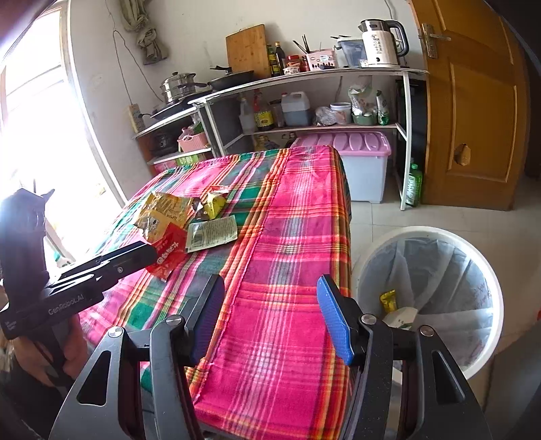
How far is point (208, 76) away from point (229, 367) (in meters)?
1.696

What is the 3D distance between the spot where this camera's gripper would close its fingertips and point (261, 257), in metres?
0.119

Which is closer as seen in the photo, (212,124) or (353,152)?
(353,152)

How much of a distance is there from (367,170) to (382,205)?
8.96 inches

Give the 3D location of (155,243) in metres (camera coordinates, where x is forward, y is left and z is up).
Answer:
(0.292, 0.178, -0.025)

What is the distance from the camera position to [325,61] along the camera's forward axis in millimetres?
753

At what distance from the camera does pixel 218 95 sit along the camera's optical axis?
2.947 ft

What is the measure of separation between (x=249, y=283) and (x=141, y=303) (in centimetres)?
15.5

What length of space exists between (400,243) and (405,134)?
2.636ft

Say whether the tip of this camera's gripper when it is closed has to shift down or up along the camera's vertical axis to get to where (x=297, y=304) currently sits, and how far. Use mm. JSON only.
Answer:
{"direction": "down", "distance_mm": 36}

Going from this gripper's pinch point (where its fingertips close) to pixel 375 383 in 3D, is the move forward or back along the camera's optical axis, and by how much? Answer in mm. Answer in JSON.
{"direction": "back", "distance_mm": 86}

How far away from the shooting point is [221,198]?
0.347 meters

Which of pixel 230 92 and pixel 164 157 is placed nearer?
pixel 230 92

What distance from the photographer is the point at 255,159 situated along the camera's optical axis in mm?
513

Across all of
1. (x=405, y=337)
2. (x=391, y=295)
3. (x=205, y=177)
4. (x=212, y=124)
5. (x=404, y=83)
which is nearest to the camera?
(x=405, y=337)

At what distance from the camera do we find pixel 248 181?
41.9 centimetres

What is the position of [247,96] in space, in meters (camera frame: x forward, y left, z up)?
(1.132, 0.137, 0.837)

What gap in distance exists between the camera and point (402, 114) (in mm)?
850

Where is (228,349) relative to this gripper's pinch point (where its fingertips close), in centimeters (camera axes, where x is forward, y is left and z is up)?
(3.6, 3.8, -7.4)

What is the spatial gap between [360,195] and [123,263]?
1119 mm

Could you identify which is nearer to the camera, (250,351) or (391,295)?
(250,351)

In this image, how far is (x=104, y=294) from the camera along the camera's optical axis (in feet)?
0.827

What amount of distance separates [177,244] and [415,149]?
115.8 centimetres

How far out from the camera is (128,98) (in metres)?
1.033

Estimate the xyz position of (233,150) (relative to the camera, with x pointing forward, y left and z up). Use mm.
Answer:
(1245, 227, 493)

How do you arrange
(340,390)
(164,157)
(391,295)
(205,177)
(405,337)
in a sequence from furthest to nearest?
(164,157)
(205,177)
(391,295)
(340,390)
(405,337)

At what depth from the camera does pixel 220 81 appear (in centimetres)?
92.6
